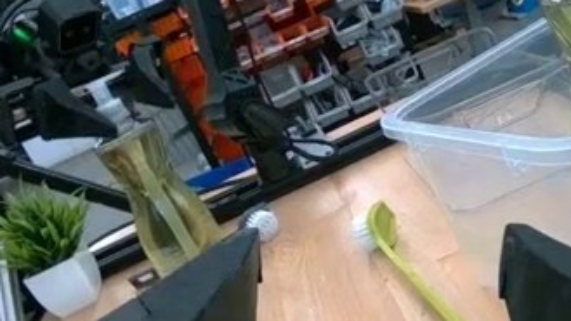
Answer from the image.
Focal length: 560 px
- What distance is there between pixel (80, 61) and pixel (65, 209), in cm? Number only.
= 22.8
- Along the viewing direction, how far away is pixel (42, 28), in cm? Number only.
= 55.0
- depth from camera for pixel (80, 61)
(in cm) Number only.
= 55.9
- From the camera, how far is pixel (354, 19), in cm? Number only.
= 232.9
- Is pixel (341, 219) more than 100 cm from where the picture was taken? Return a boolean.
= false
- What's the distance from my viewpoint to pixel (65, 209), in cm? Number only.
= 70.8
